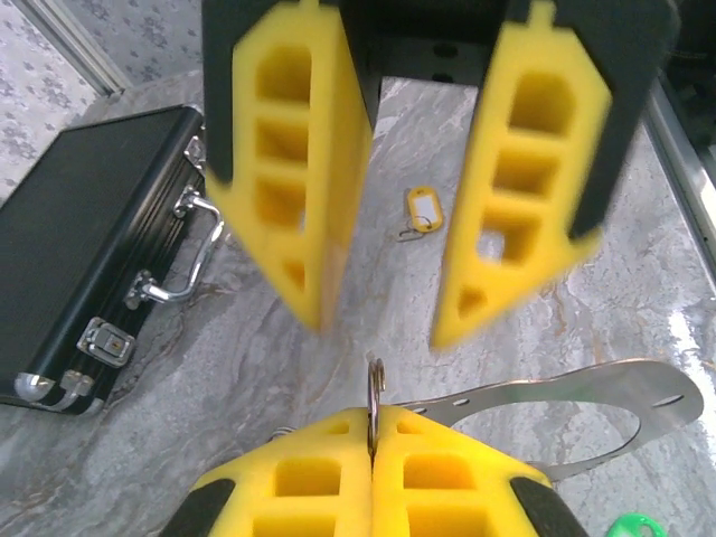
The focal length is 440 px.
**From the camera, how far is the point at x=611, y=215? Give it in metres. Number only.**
0.285

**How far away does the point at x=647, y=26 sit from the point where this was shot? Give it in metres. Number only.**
0.068

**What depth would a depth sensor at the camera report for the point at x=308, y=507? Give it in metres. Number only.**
0.059

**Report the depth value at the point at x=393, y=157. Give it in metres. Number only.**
0.386

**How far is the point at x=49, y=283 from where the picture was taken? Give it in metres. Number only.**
0.339

